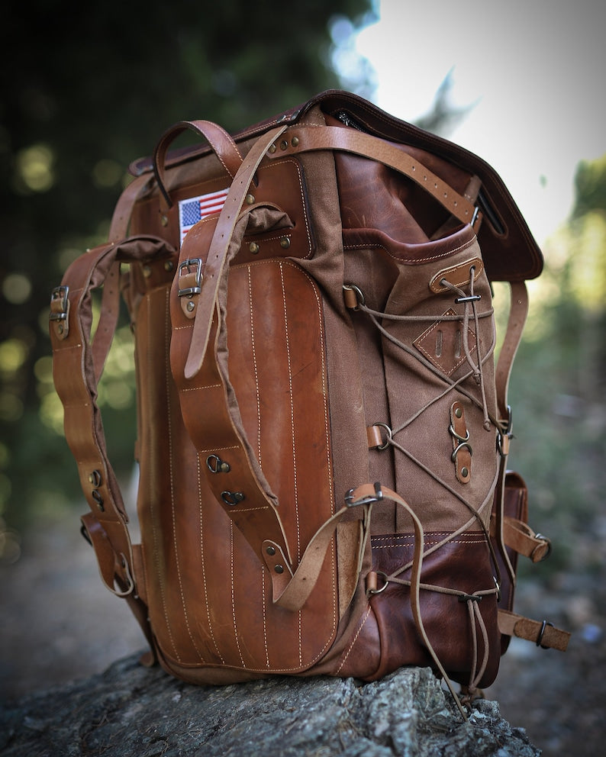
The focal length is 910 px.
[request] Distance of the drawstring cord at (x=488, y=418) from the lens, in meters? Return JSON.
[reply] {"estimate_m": 0.809}
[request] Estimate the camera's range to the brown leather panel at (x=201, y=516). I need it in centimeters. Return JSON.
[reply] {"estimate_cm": 78.7}
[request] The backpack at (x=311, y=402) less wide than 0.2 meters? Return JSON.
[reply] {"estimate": false}
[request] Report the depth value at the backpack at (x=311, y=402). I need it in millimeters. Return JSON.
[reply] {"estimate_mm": 755}
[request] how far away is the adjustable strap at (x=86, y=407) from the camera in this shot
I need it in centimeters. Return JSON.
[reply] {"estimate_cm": 79.5}
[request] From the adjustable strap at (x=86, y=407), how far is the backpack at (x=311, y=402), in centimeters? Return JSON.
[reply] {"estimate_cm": 20.0}
